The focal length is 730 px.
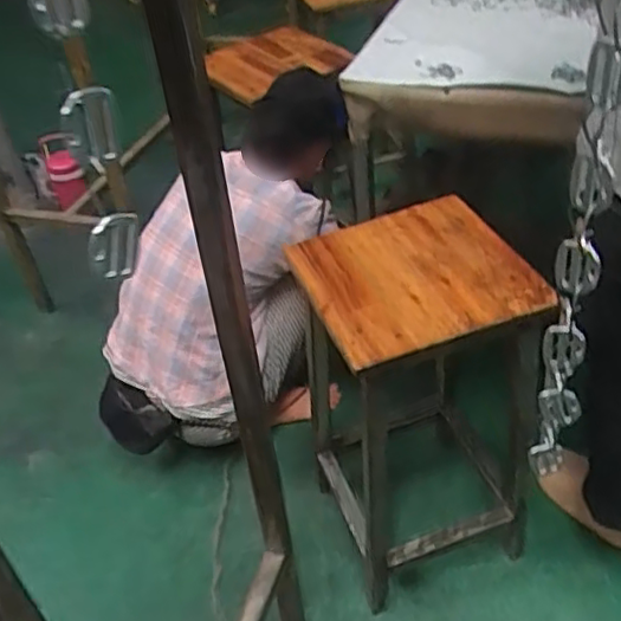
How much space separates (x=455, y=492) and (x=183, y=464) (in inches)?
22.95

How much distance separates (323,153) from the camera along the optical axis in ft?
4.649

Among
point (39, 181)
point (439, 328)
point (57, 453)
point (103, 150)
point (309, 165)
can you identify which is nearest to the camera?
point (103, 150)

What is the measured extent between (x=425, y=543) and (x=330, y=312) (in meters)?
0.496

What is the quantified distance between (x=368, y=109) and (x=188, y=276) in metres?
0.435

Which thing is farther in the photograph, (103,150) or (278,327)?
(278,327)

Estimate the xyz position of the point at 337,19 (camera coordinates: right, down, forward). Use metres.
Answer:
(0.073, -0.778, 1.965)

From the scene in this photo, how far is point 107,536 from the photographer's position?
155.7 centimetres

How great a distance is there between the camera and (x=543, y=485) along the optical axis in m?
1.370

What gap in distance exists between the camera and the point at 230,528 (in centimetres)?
147.2

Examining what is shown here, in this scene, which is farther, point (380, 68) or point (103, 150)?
point (380, 68)

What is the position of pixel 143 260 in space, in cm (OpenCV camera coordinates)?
(-32.4, -9.6, 142.4)

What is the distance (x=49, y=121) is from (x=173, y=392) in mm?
1058

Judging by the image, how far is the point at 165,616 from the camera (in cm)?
141.7

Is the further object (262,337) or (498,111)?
(262,337)

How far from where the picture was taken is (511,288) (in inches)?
40.32

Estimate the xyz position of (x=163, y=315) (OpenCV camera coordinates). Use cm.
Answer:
(-28.6, 0.9, 143.2)

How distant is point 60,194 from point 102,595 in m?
1.399

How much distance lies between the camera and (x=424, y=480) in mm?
1519

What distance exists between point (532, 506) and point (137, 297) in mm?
870

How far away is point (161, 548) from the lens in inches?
58.49

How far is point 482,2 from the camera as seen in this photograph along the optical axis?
1374mm

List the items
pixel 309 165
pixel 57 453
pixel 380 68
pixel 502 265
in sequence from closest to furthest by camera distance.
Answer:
pixel 502 265, pixel 380 68, pixel 309 165, pixel 57 453
